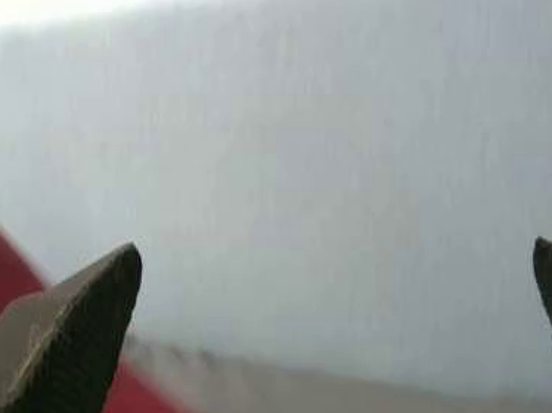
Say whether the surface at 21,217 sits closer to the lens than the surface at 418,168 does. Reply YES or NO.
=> NO
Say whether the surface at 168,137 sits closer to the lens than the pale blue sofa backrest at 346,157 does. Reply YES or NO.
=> NO
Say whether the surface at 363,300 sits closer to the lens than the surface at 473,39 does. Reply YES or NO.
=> NO
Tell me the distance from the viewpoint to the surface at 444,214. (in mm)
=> Approximately 509 millimetres
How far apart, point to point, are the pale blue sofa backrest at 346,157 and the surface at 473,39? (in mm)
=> Approximately 157 millimetres
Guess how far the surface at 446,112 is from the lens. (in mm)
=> Approximately 491 millimetres
